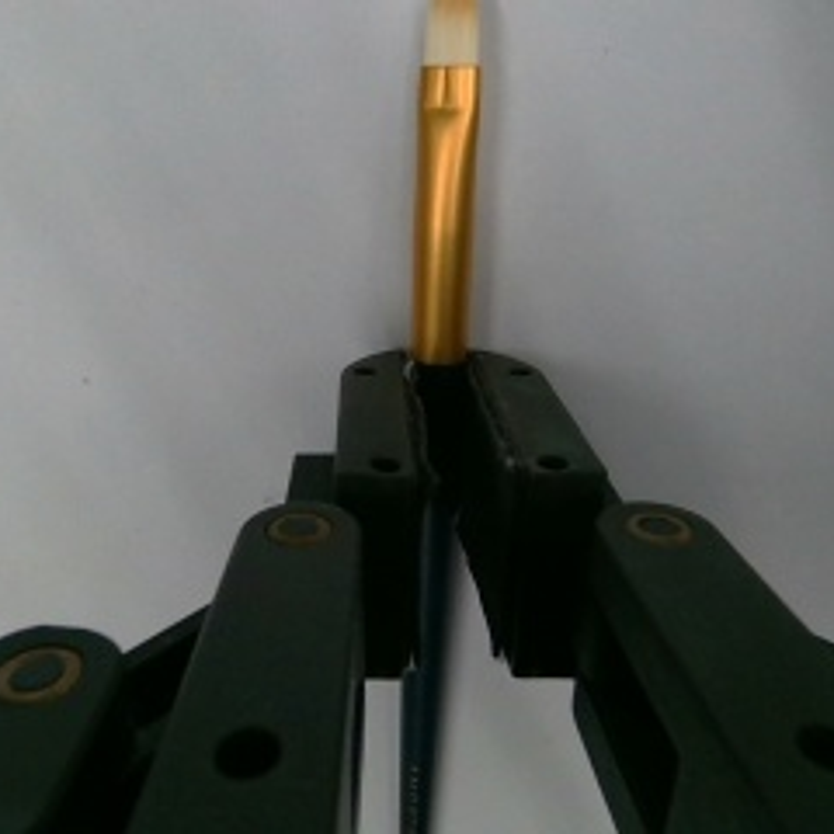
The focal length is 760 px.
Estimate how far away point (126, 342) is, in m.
0.107
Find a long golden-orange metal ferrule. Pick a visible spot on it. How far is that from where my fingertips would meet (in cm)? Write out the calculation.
Where the fingertips would meet: pixel (453, 430), depth ≈ 11.2 cm
Long golden-orange metal ferrule: pixel (450, 81), depth ≈ 8.7 cm
Ahead = object depth − fingertip depth = 8.7 − 11.2 = -2.5 cm
Right of the fingertips ≈ -0.3 cm
Down from the fingertips ≈ -4.1 cm
Straight-line distance = √(ahead² + right² + down²) = √((-2.5)² + (-0.3)² + (-4.1)²) = 4.8 cm
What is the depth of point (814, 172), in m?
0.087
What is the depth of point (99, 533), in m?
0.121
